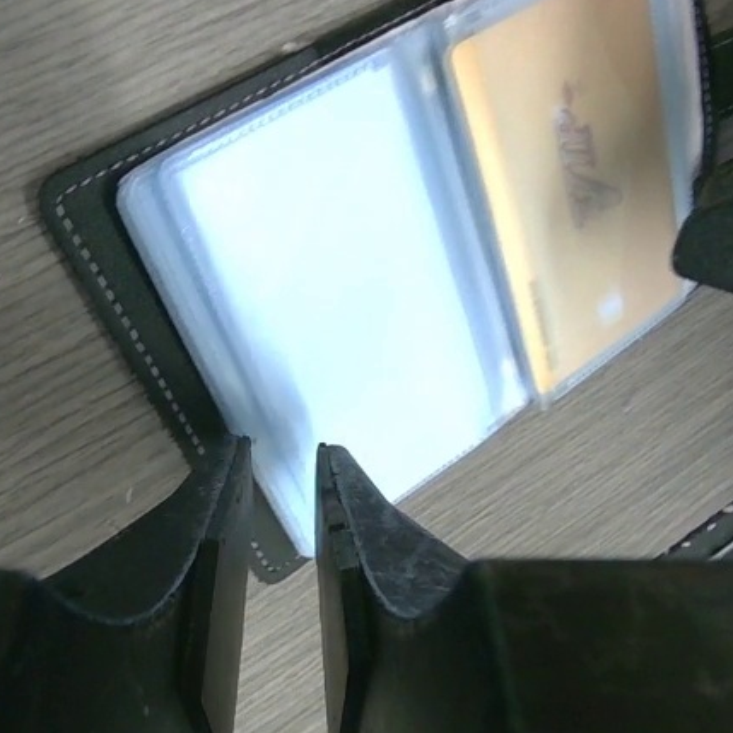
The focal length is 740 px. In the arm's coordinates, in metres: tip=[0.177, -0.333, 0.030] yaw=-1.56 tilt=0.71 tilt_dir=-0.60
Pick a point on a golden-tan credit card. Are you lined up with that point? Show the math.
Golden-tan credit card: pixel (576, 180)
Where the gripper would land, going straight down: (267, 450)
Error right in the picture ≈ 0.077 m
Error up in the picture ≈ 0.053 m
Picture right, in the arm's axes = (cos(yaw), sin(yaw)) = (cos(-1.56), sin(-1.56)) = (0.011, -1.000)
Picture up, in the arm's axes = (-sin(yaw), cos(yaw)) = (1.000, 0.011)
Move = error right * picture right + error up * picture up = 0.077 * (0.011, -1.000) + 0.053 * (1.000, 0.011) = (0.054, -0.076) m
New position = tip + move = (0.177, -0.333) + (0.054, -0.076) = (0.231, -0.409) m
Distance to move = sqrt(0.054^2 + (-0.076)^2) = 0.093 m
Lined up (within 0.02 m)? 0.093 >= 0.02, so no
